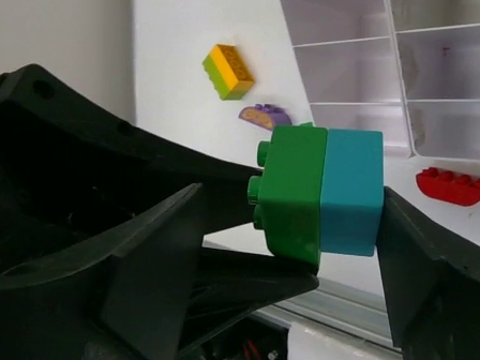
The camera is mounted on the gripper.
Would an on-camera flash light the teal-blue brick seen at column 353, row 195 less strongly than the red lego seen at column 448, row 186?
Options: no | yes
no
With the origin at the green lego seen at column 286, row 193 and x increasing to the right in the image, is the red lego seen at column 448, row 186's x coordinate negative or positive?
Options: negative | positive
positive
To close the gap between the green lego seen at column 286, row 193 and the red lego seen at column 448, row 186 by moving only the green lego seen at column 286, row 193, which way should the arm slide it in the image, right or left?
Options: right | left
right
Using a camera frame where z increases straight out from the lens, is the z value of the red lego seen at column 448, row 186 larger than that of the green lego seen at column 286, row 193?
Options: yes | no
yes
